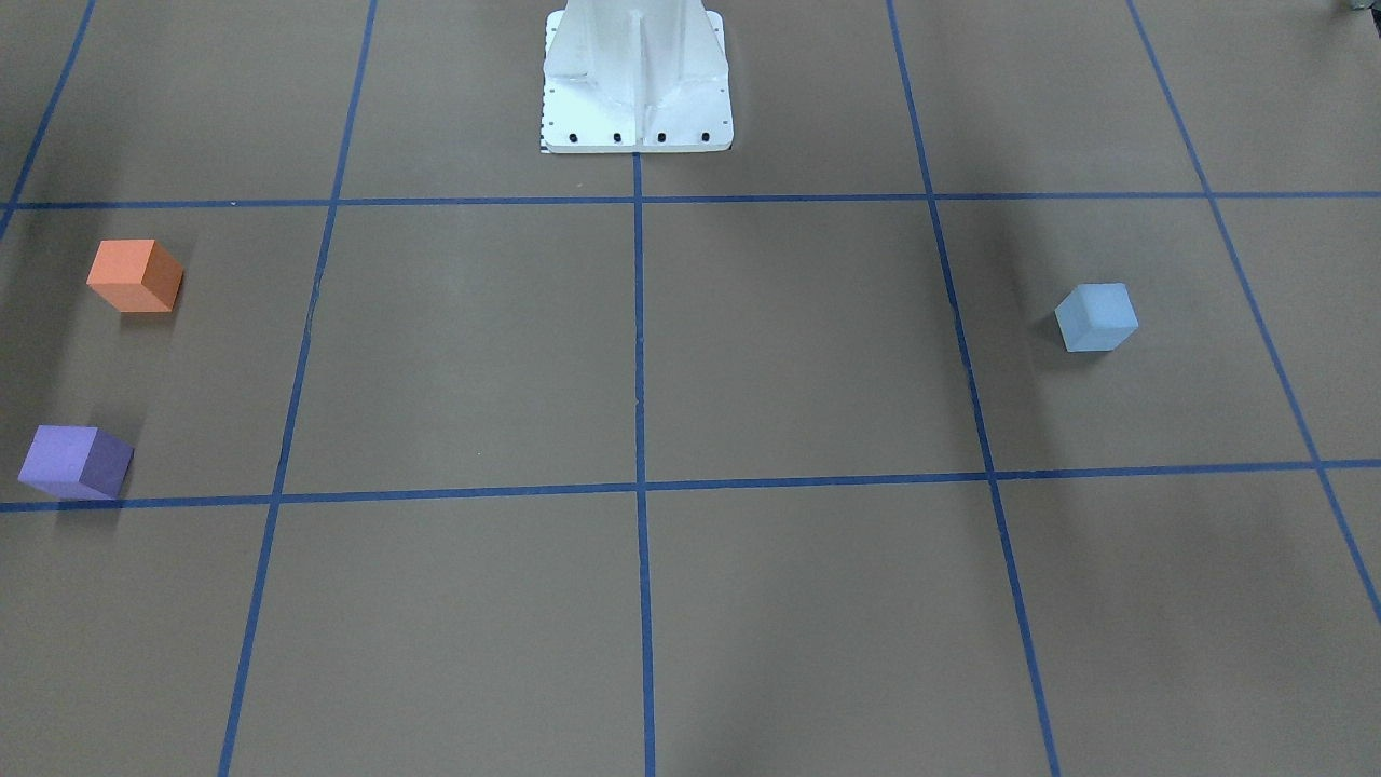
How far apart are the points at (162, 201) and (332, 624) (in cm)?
61.4
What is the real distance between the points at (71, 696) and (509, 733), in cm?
42.4
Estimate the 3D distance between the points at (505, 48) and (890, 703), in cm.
100.8
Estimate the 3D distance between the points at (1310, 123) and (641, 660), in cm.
124.6
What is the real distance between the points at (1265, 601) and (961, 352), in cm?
41.7
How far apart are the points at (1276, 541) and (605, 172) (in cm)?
92.5
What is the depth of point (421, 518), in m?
0.808
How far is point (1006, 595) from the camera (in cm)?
80.4
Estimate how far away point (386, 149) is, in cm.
101.0
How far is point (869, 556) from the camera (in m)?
0.813
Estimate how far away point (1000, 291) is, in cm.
96.3
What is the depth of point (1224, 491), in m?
0.860
